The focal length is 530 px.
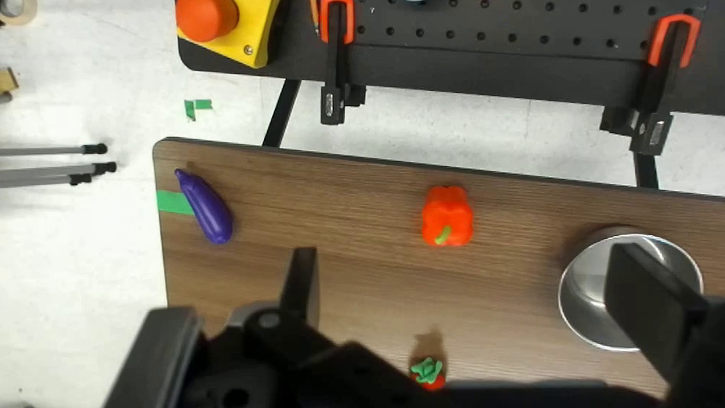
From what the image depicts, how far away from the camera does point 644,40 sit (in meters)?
0.42

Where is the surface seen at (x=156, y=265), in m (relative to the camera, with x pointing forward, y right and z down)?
(1.548, -0.595, 0.178)

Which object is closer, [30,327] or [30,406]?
[30,327]

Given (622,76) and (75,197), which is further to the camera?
(75,197)

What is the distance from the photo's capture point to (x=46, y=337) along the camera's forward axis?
5.773 feet

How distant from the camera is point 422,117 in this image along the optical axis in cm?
120.3

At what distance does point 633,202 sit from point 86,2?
127.9 centimetres

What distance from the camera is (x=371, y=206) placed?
0.54 meters

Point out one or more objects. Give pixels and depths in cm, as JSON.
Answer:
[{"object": "bowl", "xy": [583, 295], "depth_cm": 53.5}]

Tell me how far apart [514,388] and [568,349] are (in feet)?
1.70

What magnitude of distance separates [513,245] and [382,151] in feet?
2.45

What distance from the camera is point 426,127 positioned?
1210 mm

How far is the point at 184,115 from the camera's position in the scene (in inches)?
52.50

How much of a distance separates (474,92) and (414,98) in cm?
72.9

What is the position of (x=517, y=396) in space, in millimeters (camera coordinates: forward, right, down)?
(94, 28, 34)

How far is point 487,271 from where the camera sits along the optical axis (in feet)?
1.79

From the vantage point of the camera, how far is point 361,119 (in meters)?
1.23

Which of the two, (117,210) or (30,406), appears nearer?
(117,210)
